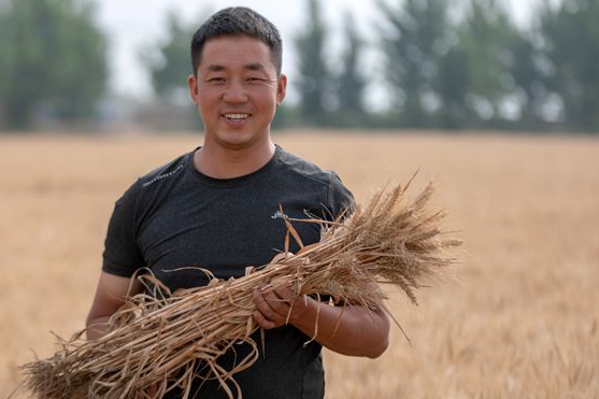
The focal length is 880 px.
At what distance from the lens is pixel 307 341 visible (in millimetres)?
2402

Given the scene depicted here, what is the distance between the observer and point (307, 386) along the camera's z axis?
2430 millimetres

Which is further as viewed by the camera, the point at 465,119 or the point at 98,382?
the point at 465,119

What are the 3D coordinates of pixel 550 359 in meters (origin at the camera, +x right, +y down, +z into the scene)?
(1.27, 0.82, 4.60)

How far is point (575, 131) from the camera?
28050 mm

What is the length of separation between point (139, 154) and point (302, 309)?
26139 millimetres

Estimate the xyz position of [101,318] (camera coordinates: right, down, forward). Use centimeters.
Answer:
(-60, 36, 264)

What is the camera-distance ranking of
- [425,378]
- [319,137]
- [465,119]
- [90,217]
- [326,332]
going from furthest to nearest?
[465,119] → [319,137] → [90,217] → [425,378] → [326,332]

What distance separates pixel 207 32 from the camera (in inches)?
97.3

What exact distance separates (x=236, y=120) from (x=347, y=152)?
20018mm

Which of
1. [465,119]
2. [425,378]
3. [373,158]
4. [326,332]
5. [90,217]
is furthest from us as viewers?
[465,119]

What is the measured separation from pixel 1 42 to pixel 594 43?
5825cm

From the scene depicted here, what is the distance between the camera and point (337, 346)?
237 centimetres

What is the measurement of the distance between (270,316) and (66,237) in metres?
9.23

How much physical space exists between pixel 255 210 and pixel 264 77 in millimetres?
369

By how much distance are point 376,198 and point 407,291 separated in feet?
0.93

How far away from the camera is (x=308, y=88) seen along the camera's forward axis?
2237 inches

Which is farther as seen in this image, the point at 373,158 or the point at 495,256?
the point at 373,158

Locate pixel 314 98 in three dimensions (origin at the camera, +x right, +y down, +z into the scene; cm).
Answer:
(95, -650, 5686)

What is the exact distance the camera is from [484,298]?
21.0 ft

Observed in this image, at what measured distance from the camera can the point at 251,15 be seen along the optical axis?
2475 mm

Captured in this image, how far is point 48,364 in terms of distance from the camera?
8.48 ft

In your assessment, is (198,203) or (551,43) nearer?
(198,203)
